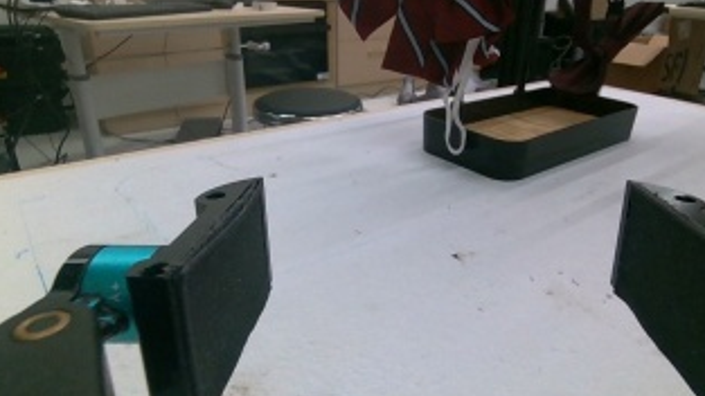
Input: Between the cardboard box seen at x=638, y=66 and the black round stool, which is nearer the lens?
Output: the black round stool
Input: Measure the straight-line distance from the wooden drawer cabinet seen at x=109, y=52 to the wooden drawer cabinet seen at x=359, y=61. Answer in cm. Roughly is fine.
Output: 144 cm
